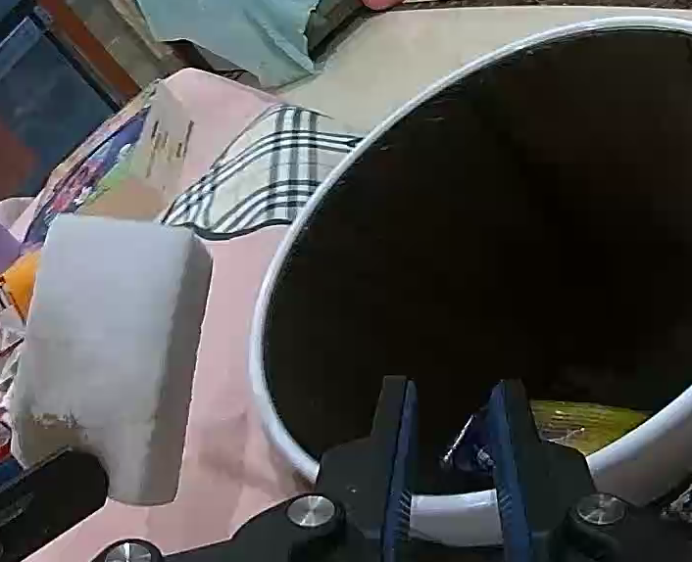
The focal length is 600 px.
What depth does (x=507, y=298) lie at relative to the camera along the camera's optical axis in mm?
296

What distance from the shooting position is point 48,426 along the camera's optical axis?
0.491ft

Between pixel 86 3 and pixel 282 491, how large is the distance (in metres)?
2.914

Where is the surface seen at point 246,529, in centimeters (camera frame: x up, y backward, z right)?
(-3.5, -7.9, -1.5)

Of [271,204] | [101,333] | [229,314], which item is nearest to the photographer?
[101,333]

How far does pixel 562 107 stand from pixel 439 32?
146.4 centimetres

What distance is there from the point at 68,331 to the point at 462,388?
17.8cm

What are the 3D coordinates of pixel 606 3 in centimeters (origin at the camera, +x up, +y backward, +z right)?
(62.7, -116.2, 57.0)

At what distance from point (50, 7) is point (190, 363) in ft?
9.519

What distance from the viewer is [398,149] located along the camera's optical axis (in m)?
0.266

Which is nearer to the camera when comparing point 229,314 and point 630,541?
point 630,541

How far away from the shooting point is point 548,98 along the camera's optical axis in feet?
0.799

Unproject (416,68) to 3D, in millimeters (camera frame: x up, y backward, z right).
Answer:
(559, -1510, 175)

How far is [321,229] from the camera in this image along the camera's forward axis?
258 millimetres

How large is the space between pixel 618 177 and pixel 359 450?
0.688 feet

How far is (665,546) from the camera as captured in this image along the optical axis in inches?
2.55

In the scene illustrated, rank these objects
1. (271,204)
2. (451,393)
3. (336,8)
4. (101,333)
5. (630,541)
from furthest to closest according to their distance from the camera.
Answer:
(336,8), (271,204), (451,393), (101,333), (630,541)

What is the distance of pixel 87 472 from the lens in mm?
143

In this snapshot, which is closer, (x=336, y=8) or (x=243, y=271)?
(x=243, y=271)

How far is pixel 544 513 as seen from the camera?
77 mm

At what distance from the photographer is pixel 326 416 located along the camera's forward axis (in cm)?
21.1

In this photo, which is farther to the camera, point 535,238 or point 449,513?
point 535,238

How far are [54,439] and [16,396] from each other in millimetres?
17
